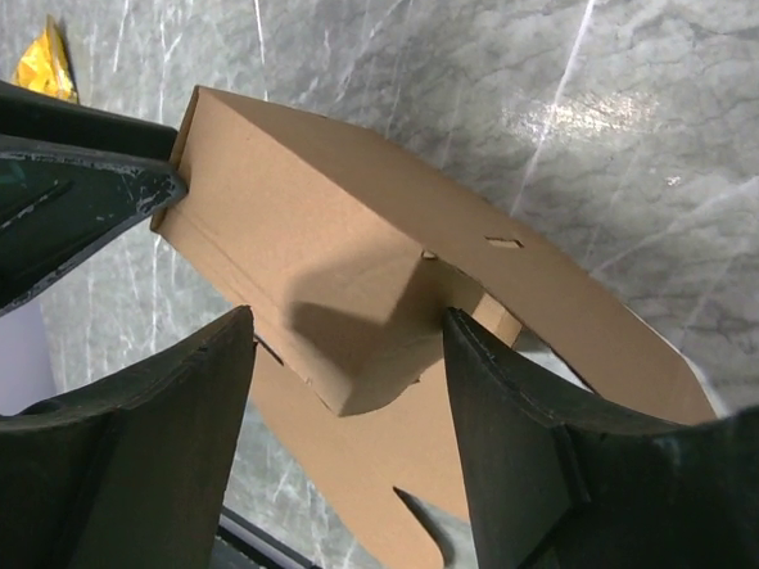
hand lateral shift for the paper box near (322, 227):
Left by 0.7 centimetres.
jaw tips to the paper box forward along the tool axis:
1.7 centimetres.
